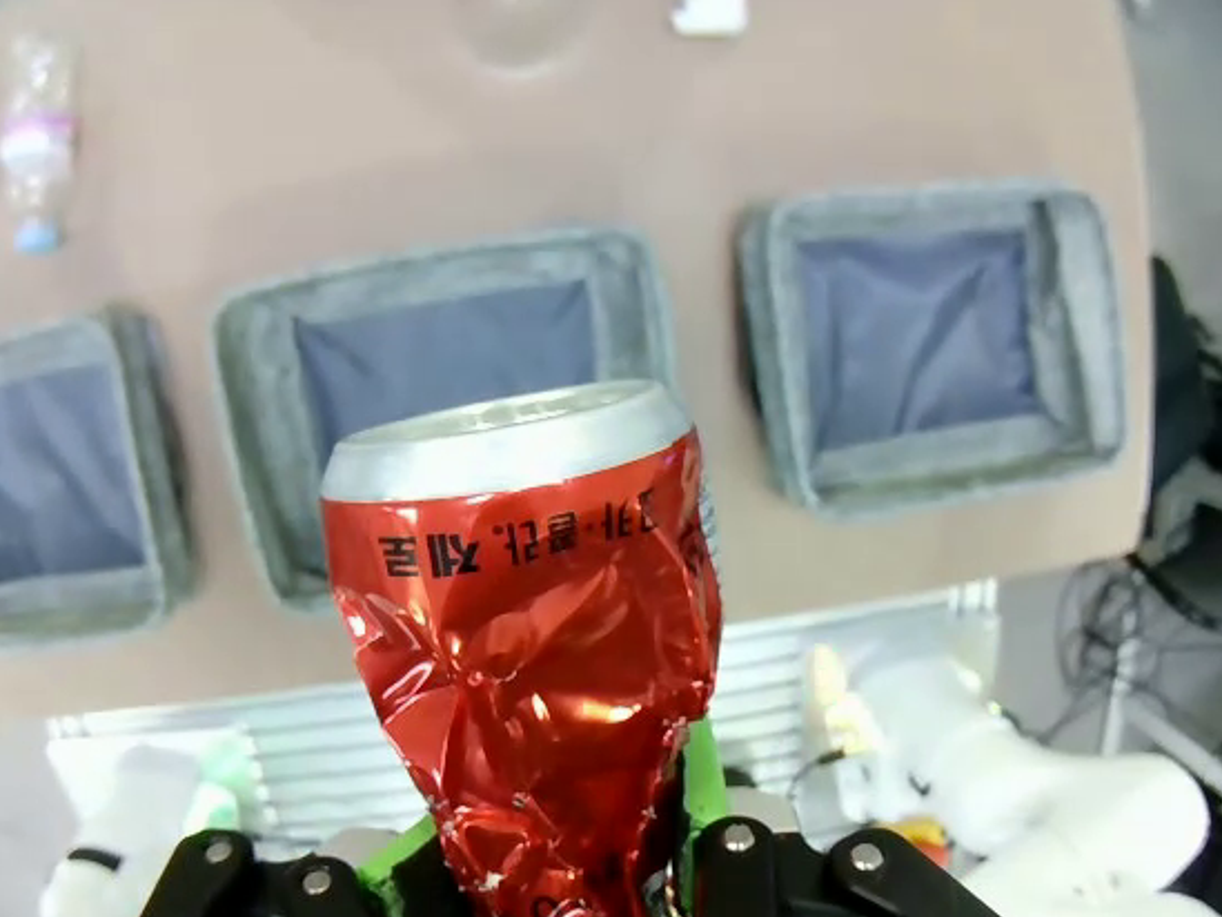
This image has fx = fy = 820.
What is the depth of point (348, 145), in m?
0.50
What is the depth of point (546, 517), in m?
0.09
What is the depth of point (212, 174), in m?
0.50
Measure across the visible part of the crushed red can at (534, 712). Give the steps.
Real span ≈ 4.3 cm
Edges: (386, 732), (710, 690)
Span in the image = √((710 − 386)² + (732 − 690)²) = 327 px
